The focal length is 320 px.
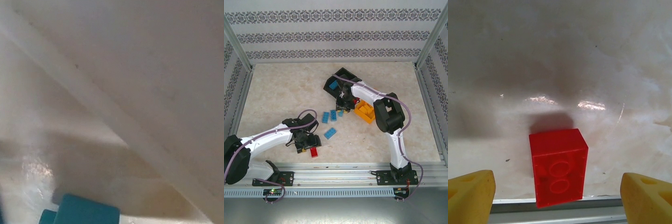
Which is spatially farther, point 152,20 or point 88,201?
point 88,201

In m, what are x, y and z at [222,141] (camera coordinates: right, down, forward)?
(0.029, 0.008, 0.088)

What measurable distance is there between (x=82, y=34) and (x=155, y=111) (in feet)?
0.09

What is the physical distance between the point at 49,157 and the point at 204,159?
4.5cm

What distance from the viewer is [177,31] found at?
78mm

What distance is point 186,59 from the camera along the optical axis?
81mm

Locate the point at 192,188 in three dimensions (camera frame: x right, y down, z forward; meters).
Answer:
(0.023, 0.022, 0.095)

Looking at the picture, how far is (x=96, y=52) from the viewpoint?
0.270ft

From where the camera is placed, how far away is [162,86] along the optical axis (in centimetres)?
8.4

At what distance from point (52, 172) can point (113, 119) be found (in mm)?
28

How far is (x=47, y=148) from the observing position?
0.315 ft

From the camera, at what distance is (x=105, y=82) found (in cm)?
8.5

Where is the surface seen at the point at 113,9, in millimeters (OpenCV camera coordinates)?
(0, -24, 78)

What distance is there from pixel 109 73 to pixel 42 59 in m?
0.02

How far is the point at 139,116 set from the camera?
0.09 meters

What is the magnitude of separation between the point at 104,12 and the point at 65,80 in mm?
20

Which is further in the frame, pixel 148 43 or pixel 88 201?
pixel 88 201

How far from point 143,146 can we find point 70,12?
41mm

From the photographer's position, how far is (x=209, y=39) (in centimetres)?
7.8

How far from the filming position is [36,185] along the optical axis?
0.10 m
